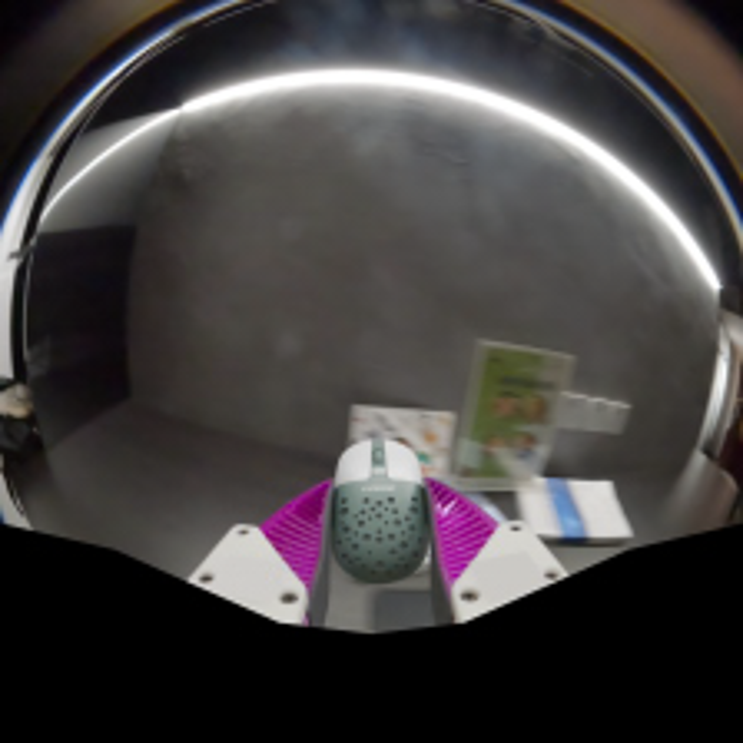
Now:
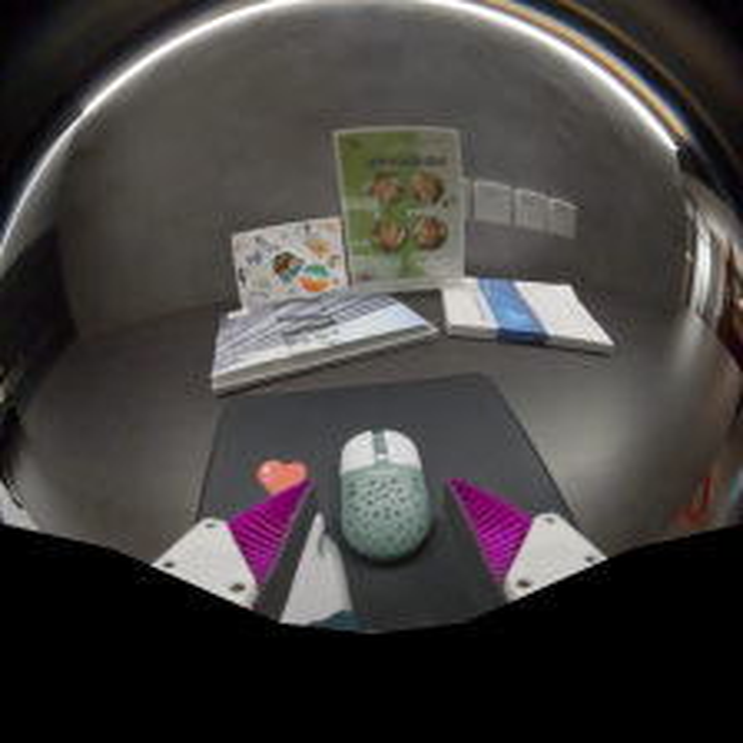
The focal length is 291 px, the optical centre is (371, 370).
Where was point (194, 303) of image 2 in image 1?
[289, 442]
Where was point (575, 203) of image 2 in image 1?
[631, 403]
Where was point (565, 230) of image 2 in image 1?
[617, 428]
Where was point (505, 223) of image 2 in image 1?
[576, 429]
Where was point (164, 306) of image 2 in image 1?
[253, 431]
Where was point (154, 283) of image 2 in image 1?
[248, 405]
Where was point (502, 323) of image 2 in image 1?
[563, 530]
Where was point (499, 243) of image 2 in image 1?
[566, 444]
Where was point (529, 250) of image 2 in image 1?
[586, 448]
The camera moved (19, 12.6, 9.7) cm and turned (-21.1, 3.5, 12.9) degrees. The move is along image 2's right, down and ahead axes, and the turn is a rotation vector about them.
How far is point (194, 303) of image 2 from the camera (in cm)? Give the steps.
Match in image 1: (289, 442)
Lens distortion: too large to triangulate
Depth by eye: about 56.5 cm
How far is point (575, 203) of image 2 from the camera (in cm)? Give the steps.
Match in image 1: (631, 403)
Lens distortion: too large to triangulate
Depth by eye: about 48.7 cm
